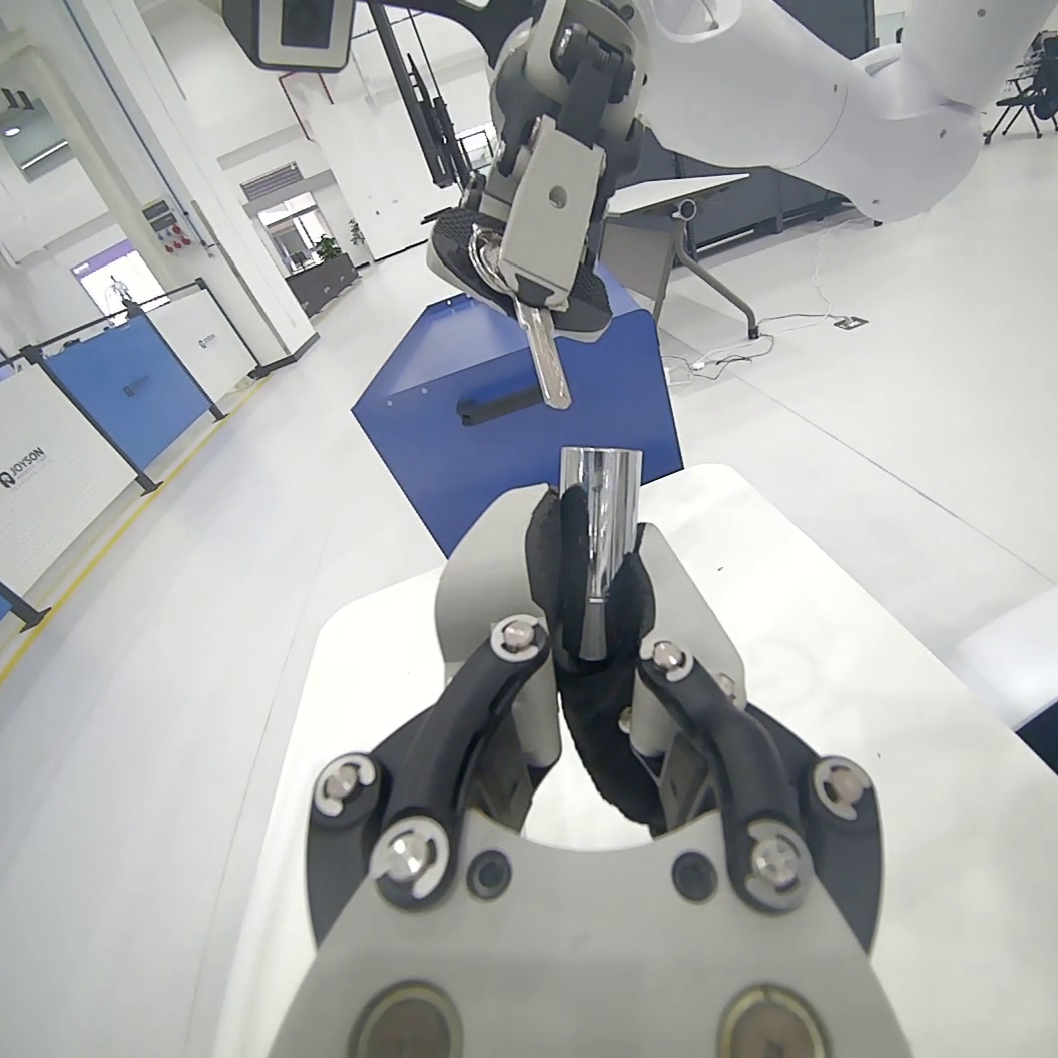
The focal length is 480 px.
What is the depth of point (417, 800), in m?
0.065
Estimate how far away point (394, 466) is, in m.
0.666
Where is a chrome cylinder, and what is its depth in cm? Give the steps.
Location: (598, 519)
Opposite edges: (597, 660), (602, 447)
Size in the image = √((602 − 597)² + (660 − 447)²) = 213 px
True size ≈ 5.2 cm
Depth = focal length × true size ÷ size in the image = 480 × 5.2 ÷ 213 = 11.7 cm
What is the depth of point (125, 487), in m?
3.328
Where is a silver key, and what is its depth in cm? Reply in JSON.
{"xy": [546, 361], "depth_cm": 13.7}
